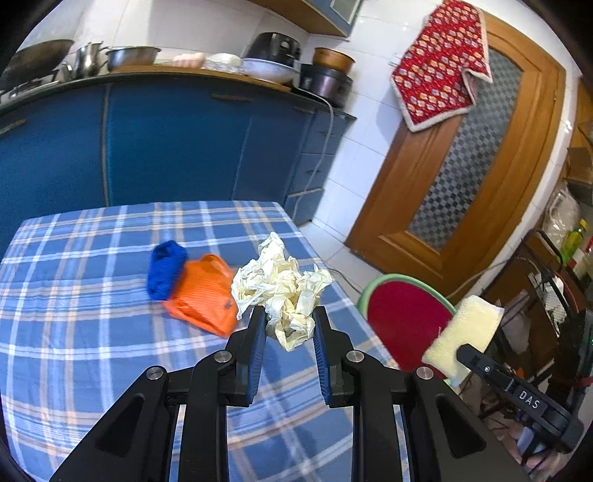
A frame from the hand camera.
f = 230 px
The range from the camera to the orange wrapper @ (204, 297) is 21.6 centimetres.
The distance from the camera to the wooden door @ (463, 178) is 90.1 centimetres.
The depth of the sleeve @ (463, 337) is 16.1 centimetres.
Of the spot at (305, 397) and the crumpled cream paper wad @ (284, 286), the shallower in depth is the crumpled cream paper wad @ (284, 286).
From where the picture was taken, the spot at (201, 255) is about 29.8 centimetres away.
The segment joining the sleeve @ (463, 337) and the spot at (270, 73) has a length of 85.6 centimetres.
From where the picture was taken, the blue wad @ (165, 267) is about 19.1 centimetres away.
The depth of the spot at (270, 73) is 60.2 centimetres.
